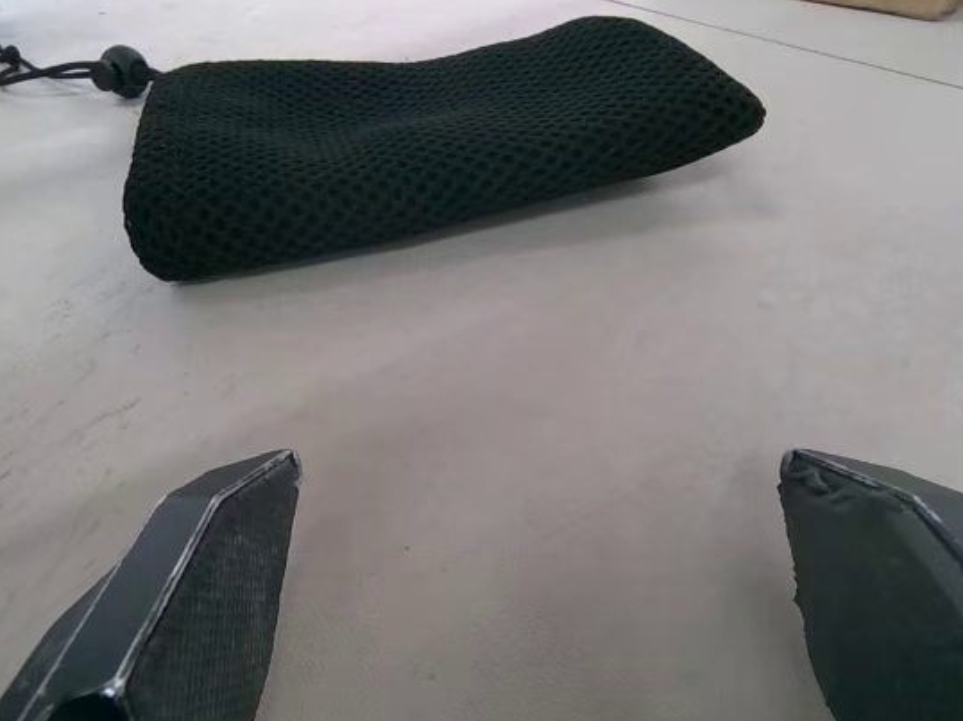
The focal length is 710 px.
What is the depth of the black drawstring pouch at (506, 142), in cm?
17.2
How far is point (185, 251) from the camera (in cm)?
15.5
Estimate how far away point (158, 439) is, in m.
0.12
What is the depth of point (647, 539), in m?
0.11
